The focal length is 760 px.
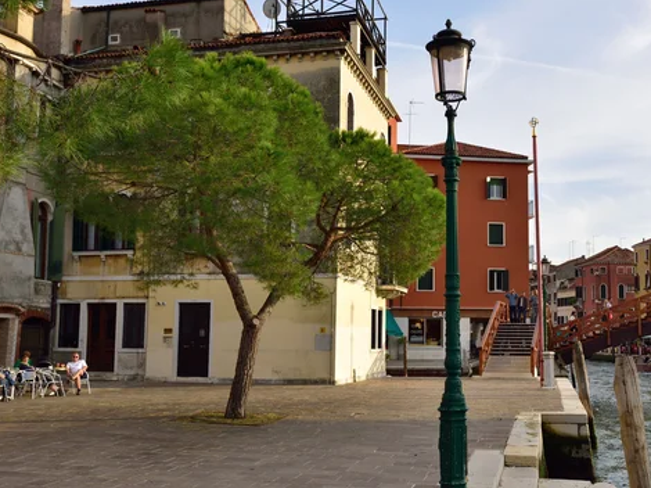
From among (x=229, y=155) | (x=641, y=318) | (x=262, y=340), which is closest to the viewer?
(x=229, y=155)

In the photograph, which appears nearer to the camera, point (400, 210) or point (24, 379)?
point (400, 210)

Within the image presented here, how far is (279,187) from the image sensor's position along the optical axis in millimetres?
10100

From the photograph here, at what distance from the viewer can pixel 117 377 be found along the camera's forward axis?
21447 mm

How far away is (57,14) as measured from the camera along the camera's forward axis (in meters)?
24.3

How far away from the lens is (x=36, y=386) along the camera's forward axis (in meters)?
16.8

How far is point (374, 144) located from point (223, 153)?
324 centimetres

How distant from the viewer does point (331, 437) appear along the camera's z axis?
33.0 ft

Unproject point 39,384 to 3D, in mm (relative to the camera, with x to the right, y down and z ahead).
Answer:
(-6233, 3067, 16639)

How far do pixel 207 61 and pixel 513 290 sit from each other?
84.9ft

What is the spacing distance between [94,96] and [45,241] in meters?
15.9

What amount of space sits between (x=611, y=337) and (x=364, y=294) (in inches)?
460

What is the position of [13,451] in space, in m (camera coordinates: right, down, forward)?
(-3.64, 2.41, 8.89)

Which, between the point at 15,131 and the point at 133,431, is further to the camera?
the point at 133,431

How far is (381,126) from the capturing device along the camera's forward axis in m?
25.0

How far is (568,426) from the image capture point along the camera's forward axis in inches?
456

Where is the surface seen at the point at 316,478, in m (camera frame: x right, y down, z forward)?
(-0.09, 2.25, 7.23)

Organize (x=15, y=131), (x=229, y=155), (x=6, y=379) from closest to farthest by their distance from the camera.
1. (x=15, y=131)
2. (x=229, y=155)
3. (x=6, y=379)

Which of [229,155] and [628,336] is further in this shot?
[628,336]

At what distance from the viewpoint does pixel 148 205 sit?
11514mm

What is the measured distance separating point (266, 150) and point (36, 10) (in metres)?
3.40

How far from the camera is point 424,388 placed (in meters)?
18.7

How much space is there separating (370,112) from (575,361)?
31.4 ft
